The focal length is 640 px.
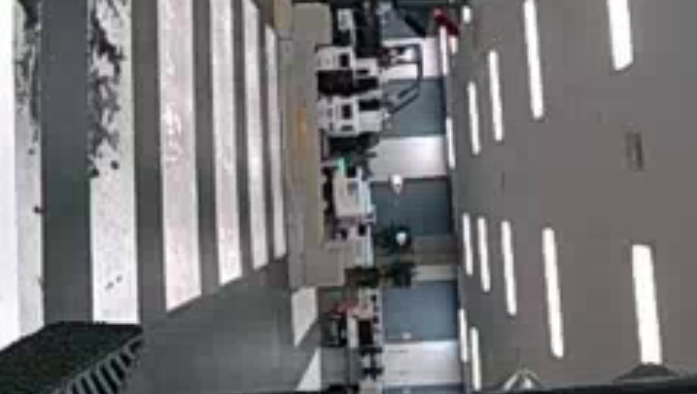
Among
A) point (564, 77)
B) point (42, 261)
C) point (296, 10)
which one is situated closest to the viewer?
point (42, 261)

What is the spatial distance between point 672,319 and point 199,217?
2.810 meters

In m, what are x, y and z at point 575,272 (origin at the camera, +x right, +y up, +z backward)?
(2.017, -0.666, -5.595)

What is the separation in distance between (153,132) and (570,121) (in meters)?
3.763

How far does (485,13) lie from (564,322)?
4691mm

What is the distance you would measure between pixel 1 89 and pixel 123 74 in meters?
2.237

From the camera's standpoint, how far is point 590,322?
17.171 feet

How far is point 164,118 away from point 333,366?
25.382 feet

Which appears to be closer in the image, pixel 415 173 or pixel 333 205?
pixel 333 205

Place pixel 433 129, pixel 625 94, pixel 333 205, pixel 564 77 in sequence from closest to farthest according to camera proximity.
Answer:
1. pixel 625 94
2. pixel 564 77
3. pixel 333 205
4. pixel 433 129

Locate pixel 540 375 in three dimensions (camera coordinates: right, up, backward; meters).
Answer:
(2.135, -1.958, -7.094)

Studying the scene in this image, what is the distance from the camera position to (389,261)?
13.344m

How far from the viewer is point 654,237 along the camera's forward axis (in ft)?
12.605

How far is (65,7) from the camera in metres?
2.224

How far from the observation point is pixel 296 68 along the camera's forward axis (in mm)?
7290

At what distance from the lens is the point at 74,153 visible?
2270 mm

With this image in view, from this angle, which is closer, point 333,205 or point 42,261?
point 42,261

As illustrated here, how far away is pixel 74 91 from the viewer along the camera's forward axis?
2277mm

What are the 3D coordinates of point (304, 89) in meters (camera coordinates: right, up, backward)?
(-0.526, 1.324, -7.676)

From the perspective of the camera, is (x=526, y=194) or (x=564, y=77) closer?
(x=564, y=77)

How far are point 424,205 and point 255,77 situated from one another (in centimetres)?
806.4

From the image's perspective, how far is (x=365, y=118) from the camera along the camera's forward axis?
1002.5 centimetres

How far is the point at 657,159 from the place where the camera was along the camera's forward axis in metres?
3.679
